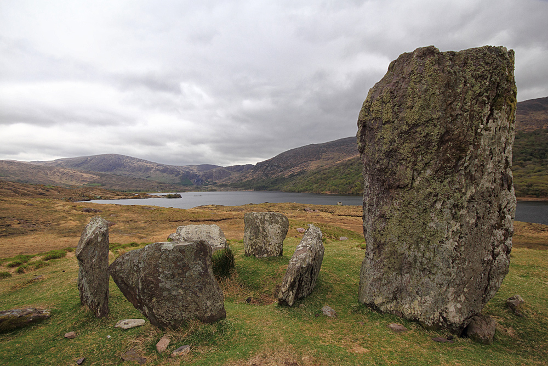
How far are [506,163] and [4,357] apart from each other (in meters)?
10.6

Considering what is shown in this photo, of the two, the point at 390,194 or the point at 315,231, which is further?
the point at 315,231

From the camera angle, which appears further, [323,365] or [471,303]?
[471,303]

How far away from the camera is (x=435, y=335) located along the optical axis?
5.04 meters

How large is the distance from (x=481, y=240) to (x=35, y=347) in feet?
31.1

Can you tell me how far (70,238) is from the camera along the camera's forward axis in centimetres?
2173

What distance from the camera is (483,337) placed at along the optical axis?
4926mm

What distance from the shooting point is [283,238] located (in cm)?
1092

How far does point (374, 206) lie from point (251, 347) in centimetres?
433

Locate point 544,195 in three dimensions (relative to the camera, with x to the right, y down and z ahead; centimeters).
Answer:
(7783, 347, 6812)

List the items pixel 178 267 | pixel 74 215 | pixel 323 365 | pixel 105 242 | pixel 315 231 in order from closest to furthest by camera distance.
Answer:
pixel 323 365 → pixel 178 267 → pixel 105 242 → pixel 315 231 → pixel 74 215

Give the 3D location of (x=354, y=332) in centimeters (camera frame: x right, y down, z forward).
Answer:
(178, 329, 522)

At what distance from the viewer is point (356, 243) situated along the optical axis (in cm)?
1670

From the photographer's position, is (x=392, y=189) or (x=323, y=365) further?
(x=392, y=189)

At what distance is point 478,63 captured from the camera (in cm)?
504

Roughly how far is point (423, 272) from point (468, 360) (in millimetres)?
1645

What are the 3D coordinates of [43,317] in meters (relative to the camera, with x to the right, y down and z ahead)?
(-5.58, 3.26, 5.73)

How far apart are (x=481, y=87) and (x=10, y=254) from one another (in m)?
25.0

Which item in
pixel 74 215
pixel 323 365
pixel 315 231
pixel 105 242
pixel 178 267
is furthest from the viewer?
pixel 74 215

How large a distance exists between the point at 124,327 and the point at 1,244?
22.2 meters

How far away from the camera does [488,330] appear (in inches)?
198

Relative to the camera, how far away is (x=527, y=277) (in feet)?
26.6

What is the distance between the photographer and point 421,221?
216 inches
